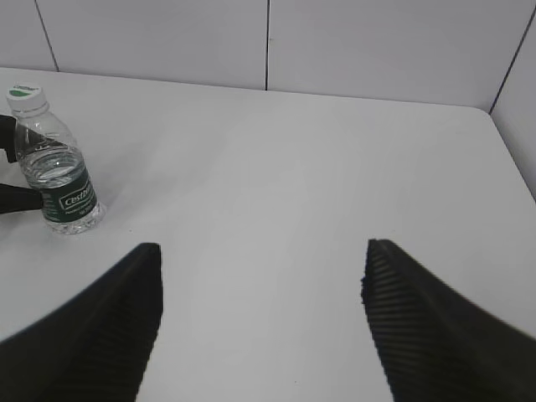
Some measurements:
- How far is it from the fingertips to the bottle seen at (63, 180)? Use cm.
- About 37.7 centimeters from the bottle seen at (63, 180).
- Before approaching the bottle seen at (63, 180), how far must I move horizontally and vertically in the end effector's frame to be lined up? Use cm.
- You'd move 20.5 centimeters left and 10.0 centimeters down.
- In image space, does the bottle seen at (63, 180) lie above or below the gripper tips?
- In the photo, the bottle seen at (63, 180) is above the gripper tips.
